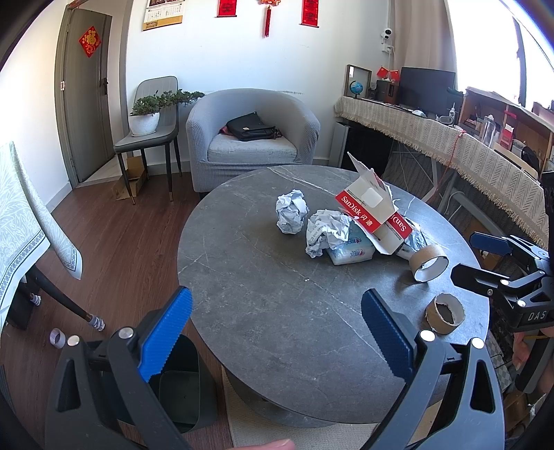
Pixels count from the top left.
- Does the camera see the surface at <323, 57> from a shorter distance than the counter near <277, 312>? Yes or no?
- no
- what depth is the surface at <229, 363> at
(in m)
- 0.138 m
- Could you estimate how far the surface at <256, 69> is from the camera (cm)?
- 124.2 cm
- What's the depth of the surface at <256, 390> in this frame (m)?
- 0.122 m
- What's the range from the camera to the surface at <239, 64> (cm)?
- 119.4 cm
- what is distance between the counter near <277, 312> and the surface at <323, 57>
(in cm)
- 180.7 cm
